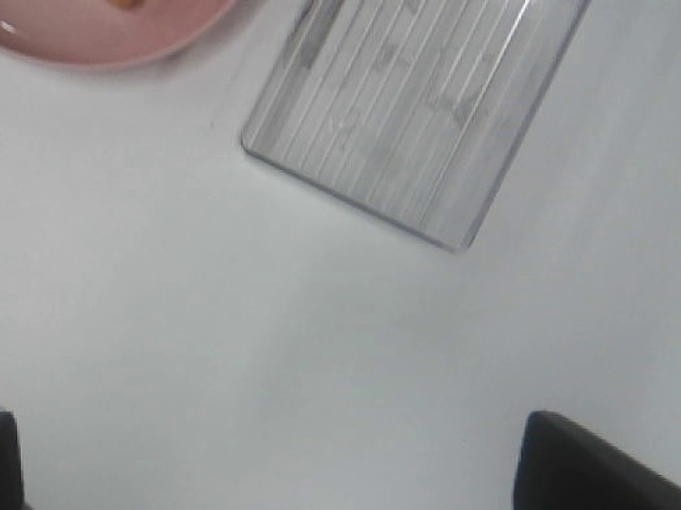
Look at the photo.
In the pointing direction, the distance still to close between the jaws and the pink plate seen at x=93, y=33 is eleven inches.
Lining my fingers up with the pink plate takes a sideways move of four inches left.
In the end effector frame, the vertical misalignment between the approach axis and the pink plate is three inches up.
